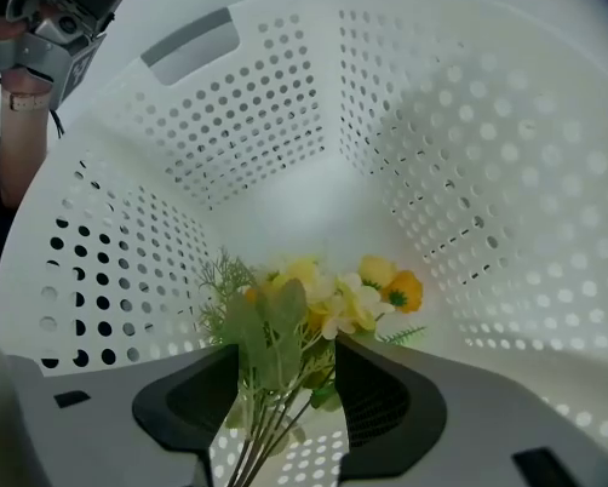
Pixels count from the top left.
[request] What's the distance from my viewpoint to the point at <419, 199>? Use millimeters. Tell me briefly.
[reply] 156 millimeters.
[request] How far would I have to move to get from the point at <419, 199> to the point at <234, 195> in a straight line? Use millimeters. Tell me briefly.
[reply] About 224 millimeters apart.
[request] I need to know: is the point at <200, 143> nearer the camera than the point at <183, 372> is? Reply YES or NO.
[reply] NO.
[request] Any idea how far the point at <183, 372> is from the point at <200, 143>? Use millimeters. Tell me briefly.
[reply] Around 200 millimeters, point to point.
[request] Which is closer: the point at <234, 195>, the point at <182, 229>? Tell me briefly.
[reply] The point at <182, 229>, I think.
[request] Which object lies further away from the lens, the point at <275, 161> or the point at <127, 294>? Tell me briefly.
[reply] It's the point at <275, 161>.
[request] I'm wondering how far the point at <127, 294> is from the point at <275, 161>. Use millimeters. Tell me briefly.
[reply] Around 218 millimeters, point to point.
